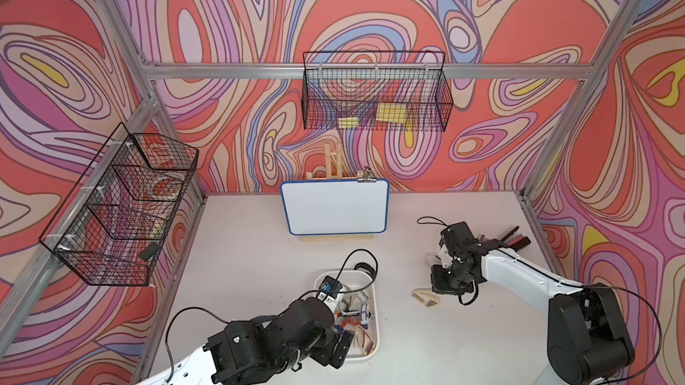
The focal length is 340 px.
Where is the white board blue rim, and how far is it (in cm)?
(323, 206), 98.5 cm
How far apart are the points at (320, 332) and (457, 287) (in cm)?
42.2
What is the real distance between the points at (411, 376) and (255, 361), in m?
0.500
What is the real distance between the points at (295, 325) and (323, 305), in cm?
6.5
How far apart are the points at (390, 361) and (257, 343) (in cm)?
47.8
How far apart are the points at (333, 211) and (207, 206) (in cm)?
49.7
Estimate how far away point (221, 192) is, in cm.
126.4
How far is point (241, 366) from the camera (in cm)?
45.0
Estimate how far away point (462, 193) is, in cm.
125.2
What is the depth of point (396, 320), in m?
0.932
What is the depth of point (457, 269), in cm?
76.5
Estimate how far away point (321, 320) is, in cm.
50.5
